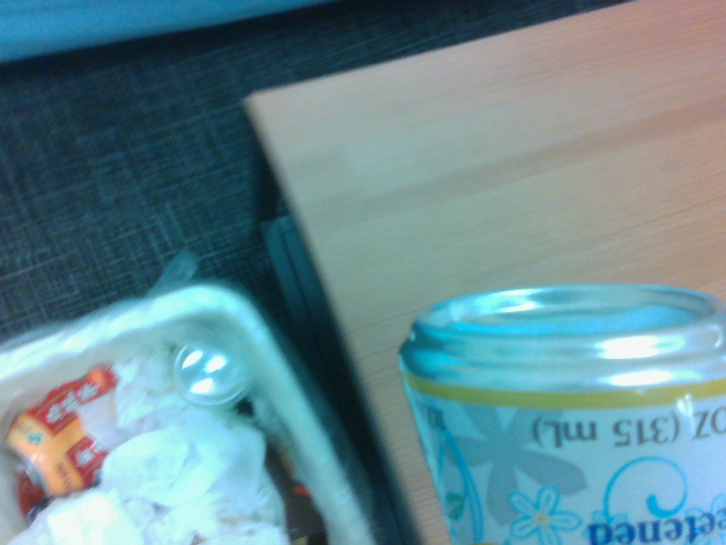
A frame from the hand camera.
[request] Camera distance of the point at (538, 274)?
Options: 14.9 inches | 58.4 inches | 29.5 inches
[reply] 14.9 inches
